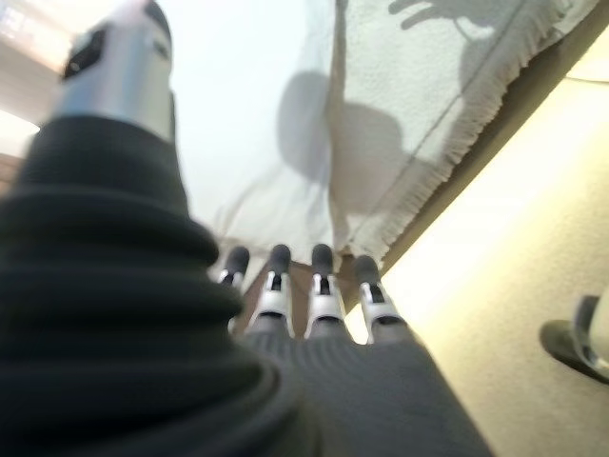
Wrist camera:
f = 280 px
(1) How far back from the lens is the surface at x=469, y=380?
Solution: Roughly 0.521 meters from the viewpoint.
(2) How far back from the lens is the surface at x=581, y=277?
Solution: Roughly 0.460 meters from the viewpoint.
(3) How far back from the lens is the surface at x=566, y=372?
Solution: Roughly 0.440 meters from the viewpoint.
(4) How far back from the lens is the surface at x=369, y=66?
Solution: Roughly 0.426 meters from the viewpoint.
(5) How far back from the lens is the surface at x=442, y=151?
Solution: Roughly 0.433 meters from the viewpoint.
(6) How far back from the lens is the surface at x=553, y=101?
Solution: Roughly 0.552 meters from the viewpoint.
